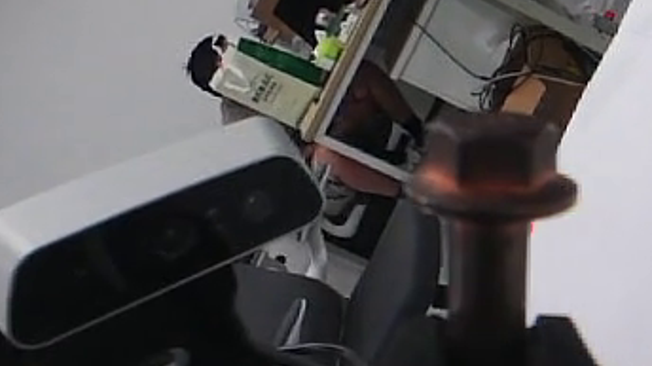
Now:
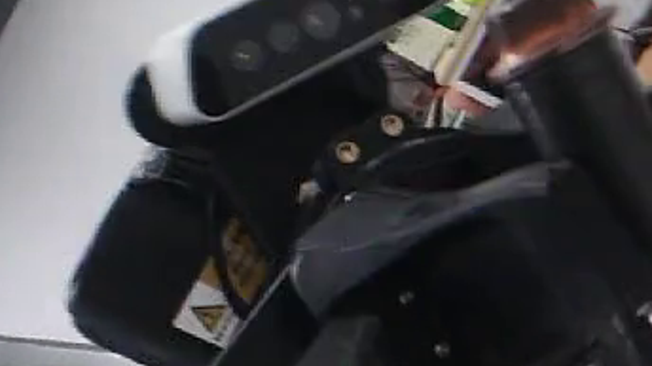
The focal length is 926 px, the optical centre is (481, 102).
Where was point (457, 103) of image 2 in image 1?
[325, 160]
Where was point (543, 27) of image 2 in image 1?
moved
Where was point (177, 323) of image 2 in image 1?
moved
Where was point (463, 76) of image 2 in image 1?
[328, 130]
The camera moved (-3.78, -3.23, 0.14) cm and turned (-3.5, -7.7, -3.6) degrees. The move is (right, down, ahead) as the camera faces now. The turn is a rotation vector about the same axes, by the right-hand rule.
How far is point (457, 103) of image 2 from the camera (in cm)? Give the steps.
In image 1: (325, 160)
Lens distortion: small
Corrected for the turn = (325, 160) rotated by (3.5, 7.7, 3.6) degrees = (449, 97)
Parallax in x = 449 - 457 = -8 px, too small to triangulate
Depth ≈ 282.9 cm
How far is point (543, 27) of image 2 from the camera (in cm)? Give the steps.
In image 1: it moved, so can't triangulate
Depth ≈ 13.3 cm
